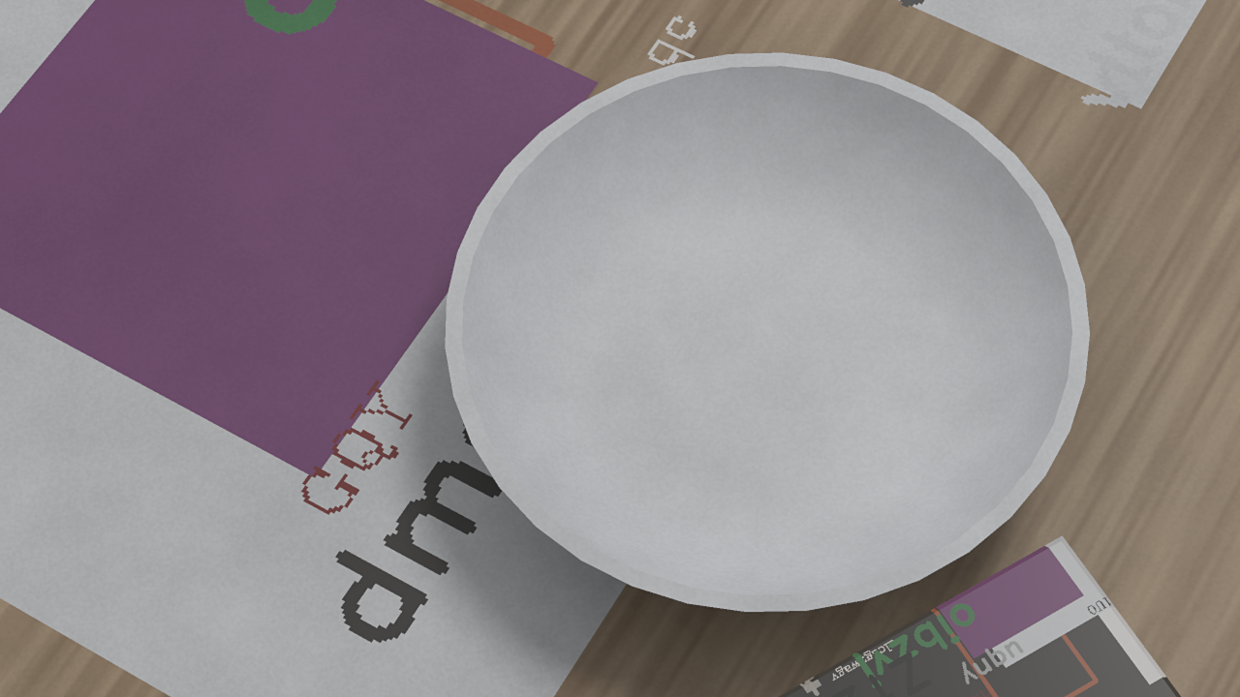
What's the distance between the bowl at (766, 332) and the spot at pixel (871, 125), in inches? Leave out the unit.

1.7

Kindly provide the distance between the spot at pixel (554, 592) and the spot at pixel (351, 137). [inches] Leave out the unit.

4.1

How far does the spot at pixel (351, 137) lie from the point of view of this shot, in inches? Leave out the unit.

20.3

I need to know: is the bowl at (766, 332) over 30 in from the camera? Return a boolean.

False

